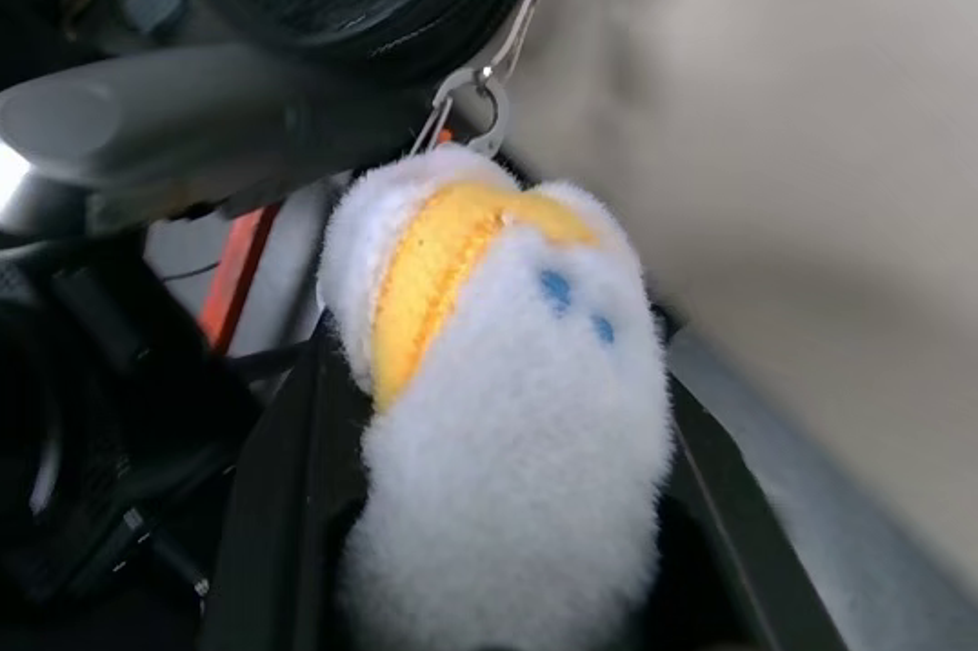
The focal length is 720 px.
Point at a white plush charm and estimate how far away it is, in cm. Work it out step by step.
Location: (488, 299)
Opposite edges: (374, 415), (666, 397)
Size in the image = sqrt((666 - 374)^2 + (415 - 397)^2) = 293 px
Actual size: about 2.7 cm
Depth = focal length * actual size / size in the image = 720 * 2.7 / 293 = 6.6 cm
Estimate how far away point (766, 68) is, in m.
0.138
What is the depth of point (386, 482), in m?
0.061
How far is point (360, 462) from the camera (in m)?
0.064
